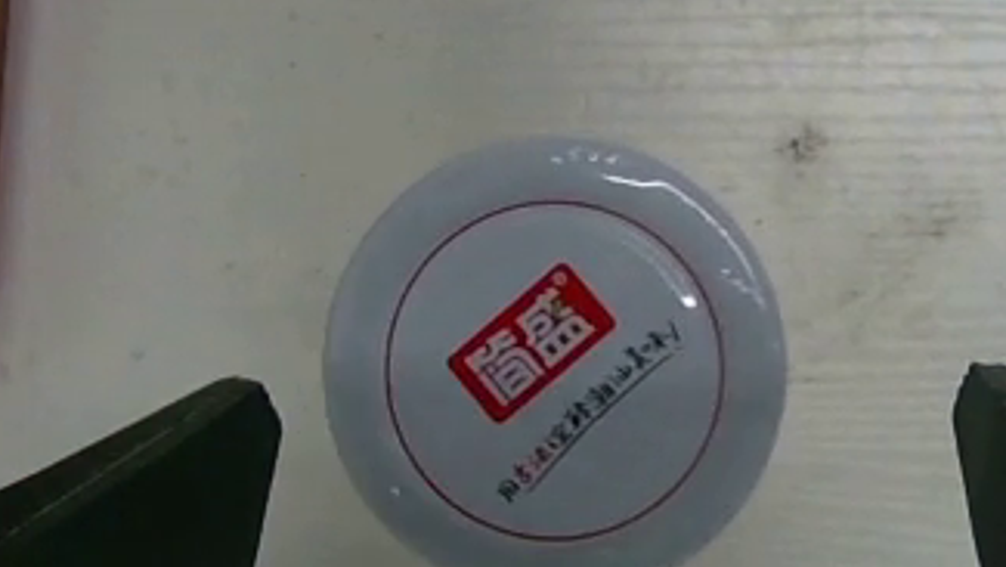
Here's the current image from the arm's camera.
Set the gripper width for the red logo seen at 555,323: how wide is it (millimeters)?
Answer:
It's about 11 millimeters across.
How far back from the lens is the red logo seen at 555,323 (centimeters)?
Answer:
The camera is 15.8 centimeters from the red logo seen at 555,323.
